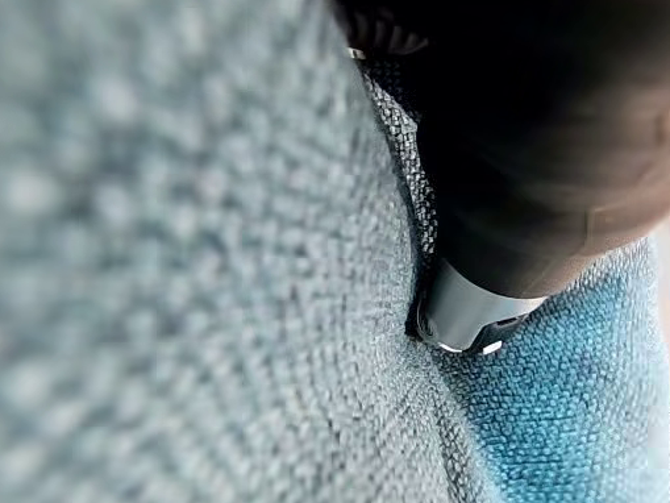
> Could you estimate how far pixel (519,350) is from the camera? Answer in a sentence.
Pixel (519,350) appears at a camera distance of 9.5 centimetres.
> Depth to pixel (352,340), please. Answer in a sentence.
In this image, the depth of pixel (352,340) is roughly 6.2 centimetres.
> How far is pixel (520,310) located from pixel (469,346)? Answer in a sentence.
Measured point to point, pixel (520,310) and pixel (469,346) are 1.6 centimetres apart.
